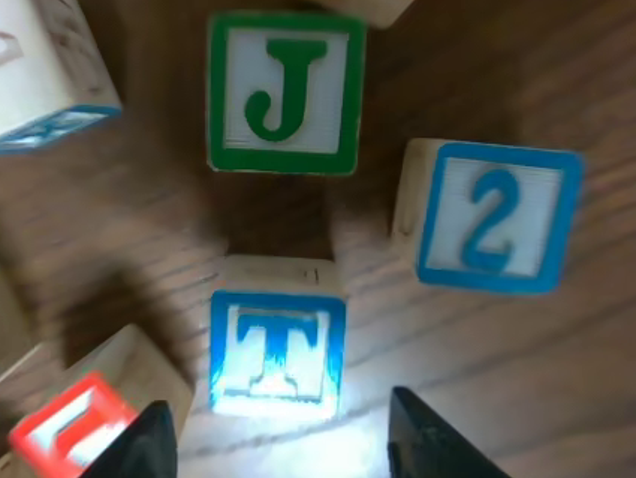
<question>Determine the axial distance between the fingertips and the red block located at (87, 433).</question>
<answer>0.017 m</answer>
